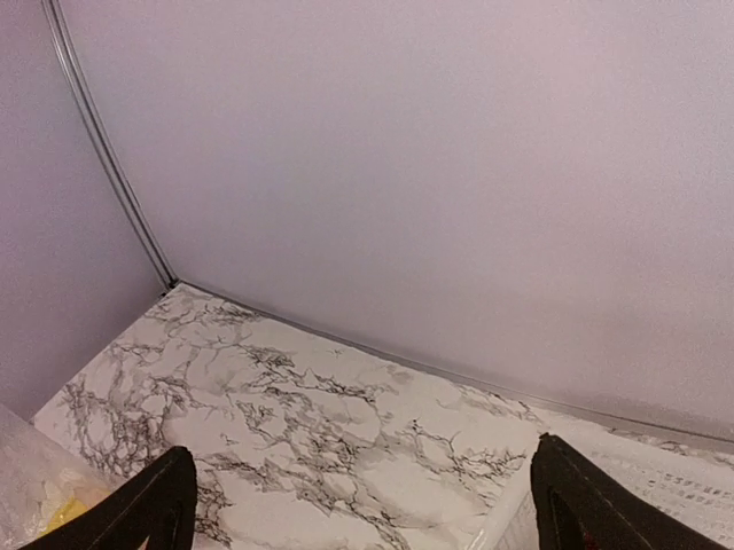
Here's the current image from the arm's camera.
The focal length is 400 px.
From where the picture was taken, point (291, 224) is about 51.8 centimeters away.
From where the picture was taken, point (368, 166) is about 39.2 centimeters away.
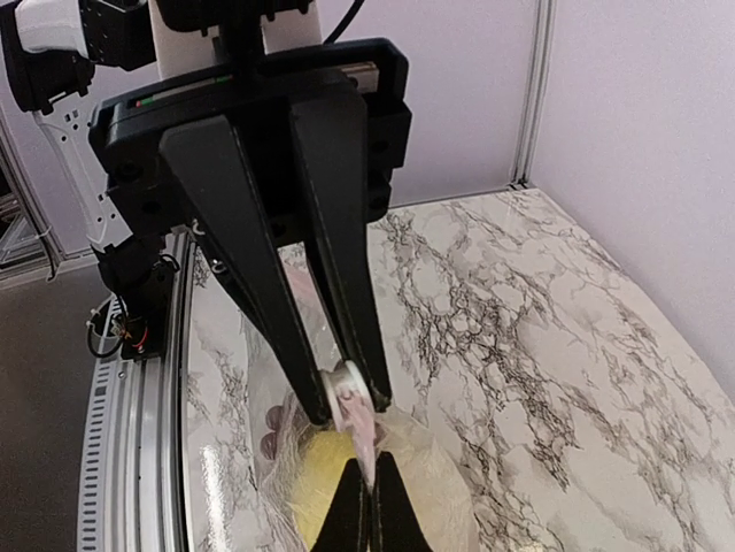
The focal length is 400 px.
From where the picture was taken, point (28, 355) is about 48.0 centimeters away.
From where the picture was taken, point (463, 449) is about 38.6 centimeters away.
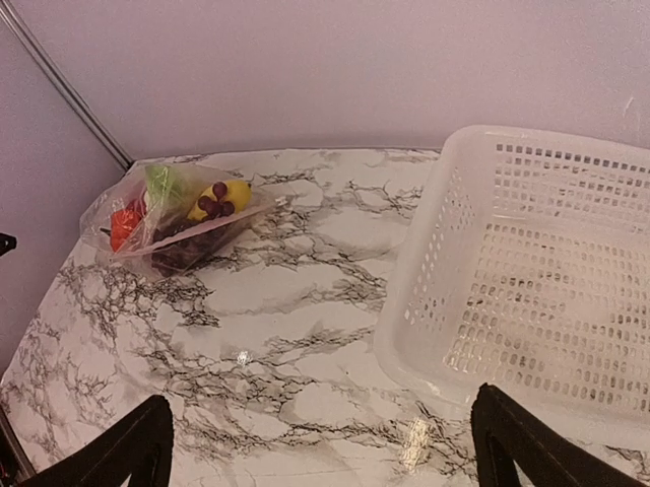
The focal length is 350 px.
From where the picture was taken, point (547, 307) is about 28.8 centimeters away.
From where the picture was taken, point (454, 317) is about 31.7 centimeters away.
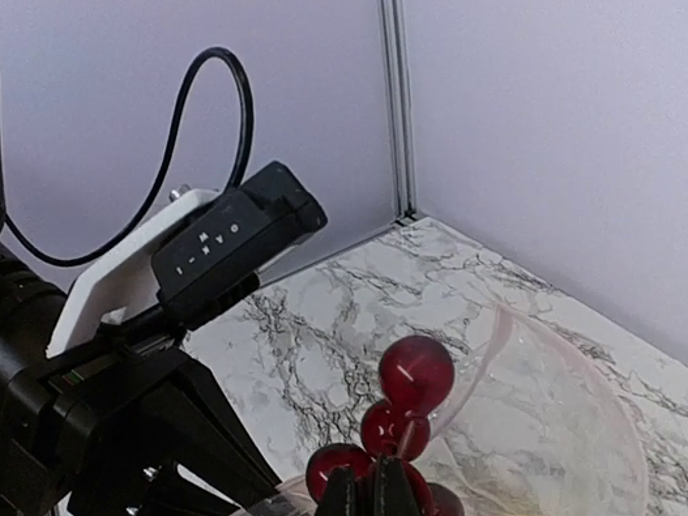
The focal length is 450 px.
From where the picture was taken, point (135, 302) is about 14.3 centimeters away.
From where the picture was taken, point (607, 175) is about 48.7 centimeters away.
